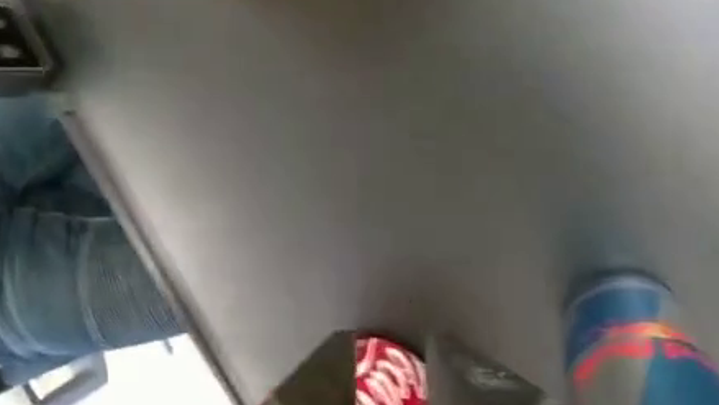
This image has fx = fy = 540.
What's the left-right separation from the fingertips to the blue soda can at pixel (649, 384), in centimeters? Count left as positive. -9
In the direction the fingers point, how far is the blue soda can at pixel (649, 384) ahead of the jaws, in centimeters? 5
What is the up/down distance the TCP must travel in the tool frame to align with the blue soda can at pixel (649, 384), in centimeters? Count down as positive. +4
